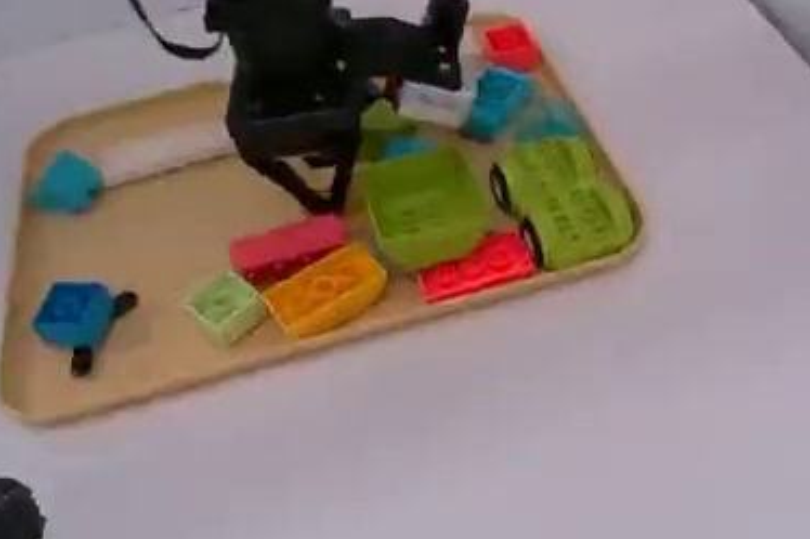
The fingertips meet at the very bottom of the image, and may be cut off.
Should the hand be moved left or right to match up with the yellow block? left
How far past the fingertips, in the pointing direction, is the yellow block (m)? 0.331
